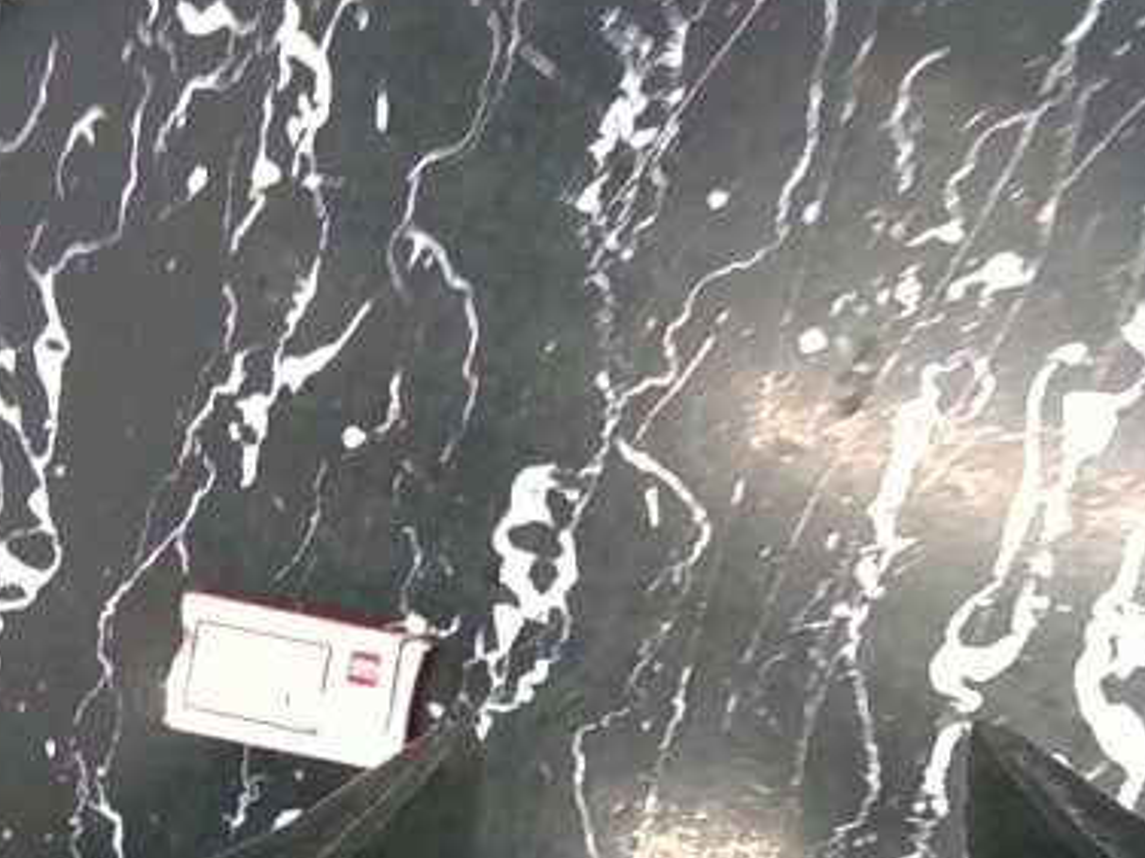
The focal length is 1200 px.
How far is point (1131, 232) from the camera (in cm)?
33.1
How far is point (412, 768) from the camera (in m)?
0.127
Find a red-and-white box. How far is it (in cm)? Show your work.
Position in the image: (309, 683)
Opposite edges: (175, 657), (409, 702)
Size in pixels = √((409 - 175)² + (702 - 657)²) = 238 px
Actual size ≈ 7.1 cm
Depth = focal length × actual size / size in pixels = 1200 × 7.1 / 238 = 35.8 cm
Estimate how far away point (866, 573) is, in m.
0.339
